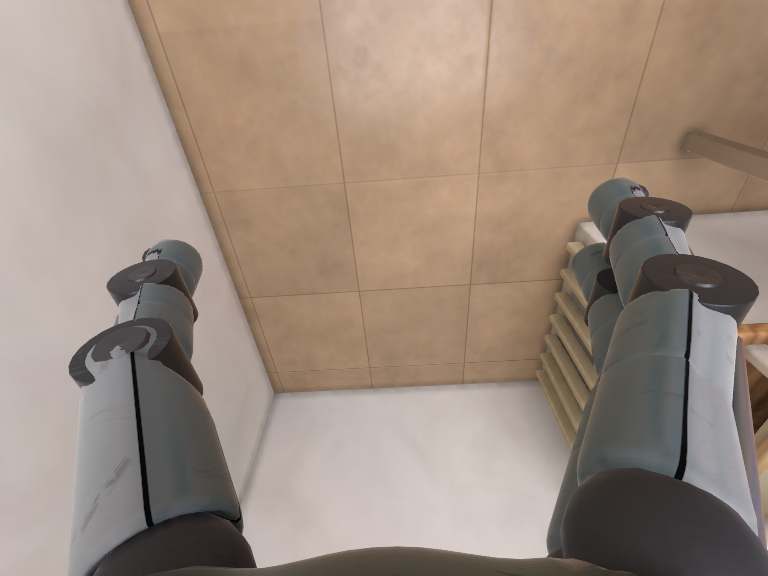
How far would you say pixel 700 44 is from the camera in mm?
1010

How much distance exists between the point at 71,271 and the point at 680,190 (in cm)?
175.2

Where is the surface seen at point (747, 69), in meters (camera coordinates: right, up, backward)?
(1.040, 0.625, -1.044)

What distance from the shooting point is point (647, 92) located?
3.536ft

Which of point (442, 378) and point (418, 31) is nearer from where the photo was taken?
point (418, 31)

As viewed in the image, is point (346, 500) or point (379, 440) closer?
point (346, 500)

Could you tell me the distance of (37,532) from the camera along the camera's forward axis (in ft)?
2.119

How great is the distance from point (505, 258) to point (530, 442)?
0.791 metres

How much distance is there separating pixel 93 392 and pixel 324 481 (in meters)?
1.600

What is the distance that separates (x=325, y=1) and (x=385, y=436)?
1.559 m

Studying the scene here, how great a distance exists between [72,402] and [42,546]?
246mm

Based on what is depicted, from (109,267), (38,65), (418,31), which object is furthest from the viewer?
(418,31)

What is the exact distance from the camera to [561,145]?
45.81 inches

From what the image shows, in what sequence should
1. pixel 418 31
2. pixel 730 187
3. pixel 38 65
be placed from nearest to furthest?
pixel 38 65
pixel 418 31
pixel 730 187

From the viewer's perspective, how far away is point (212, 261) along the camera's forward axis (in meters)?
1.313

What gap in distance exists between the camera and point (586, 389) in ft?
4.289

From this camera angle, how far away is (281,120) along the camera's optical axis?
1121 mm

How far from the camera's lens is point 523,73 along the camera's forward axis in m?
1.050

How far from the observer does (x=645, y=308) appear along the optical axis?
0.064 metres

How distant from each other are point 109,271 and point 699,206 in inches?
71.35

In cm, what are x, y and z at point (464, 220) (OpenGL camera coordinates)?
(28.9, 24.3, -131.1)

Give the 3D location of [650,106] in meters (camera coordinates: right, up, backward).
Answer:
(0.803, 0.547, -1.099)

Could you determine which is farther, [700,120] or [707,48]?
[700,120]
